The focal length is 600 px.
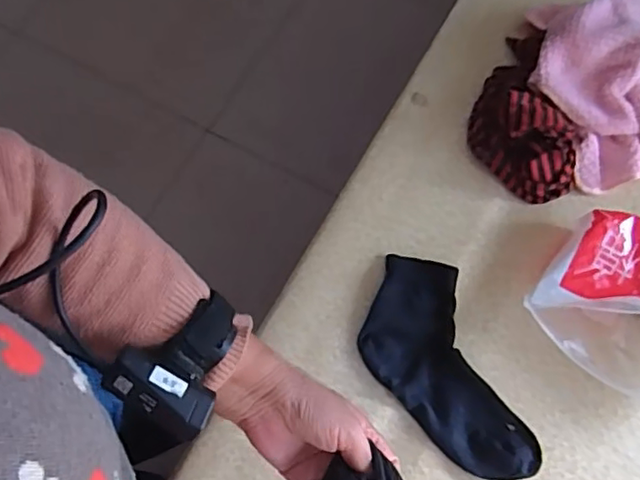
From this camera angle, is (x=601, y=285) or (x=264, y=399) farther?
(x=601, y=285)

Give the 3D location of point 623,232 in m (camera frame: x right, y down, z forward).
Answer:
(0.305, -0.004, 0.645)

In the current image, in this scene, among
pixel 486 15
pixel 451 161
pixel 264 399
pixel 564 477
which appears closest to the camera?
pixel 264 399

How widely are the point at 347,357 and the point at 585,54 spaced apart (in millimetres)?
409

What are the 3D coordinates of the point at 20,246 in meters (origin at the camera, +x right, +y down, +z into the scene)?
(-0.175, 0.005, 0.339)

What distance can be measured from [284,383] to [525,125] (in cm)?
40.3

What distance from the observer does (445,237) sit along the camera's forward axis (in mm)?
669

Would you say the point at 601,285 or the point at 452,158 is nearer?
the point at 601,285

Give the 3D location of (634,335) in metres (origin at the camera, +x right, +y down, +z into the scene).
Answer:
(0.322, 0.103, 0.644)

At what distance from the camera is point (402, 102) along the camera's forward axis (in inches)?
29.08

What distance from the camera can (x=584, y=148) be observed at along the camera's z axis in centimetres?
68.6

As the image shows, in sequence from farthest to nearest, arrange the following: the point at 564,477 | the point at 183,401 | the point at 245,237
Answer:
the point at 245,237 > the point at 564,477 > the point at 183,401

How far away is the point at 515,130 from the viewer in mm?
668

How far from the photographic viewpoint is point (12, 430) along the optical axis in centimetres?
20.2

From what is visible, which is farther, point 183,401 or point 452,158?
point 452,158

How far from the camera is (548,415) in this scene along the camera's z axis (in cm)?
60.4

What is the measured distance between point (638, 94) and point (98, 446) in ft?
2.124

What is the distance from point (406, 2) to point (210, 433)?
1472 millimetres

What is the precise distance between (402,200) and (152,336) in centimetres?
37.2

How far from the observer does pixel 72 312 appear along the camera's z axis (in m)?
0.364

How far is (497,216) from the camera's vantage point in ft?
2.248

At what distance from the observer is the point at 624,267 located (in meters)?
0.639

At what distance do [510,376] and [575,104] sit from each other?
0.983ft
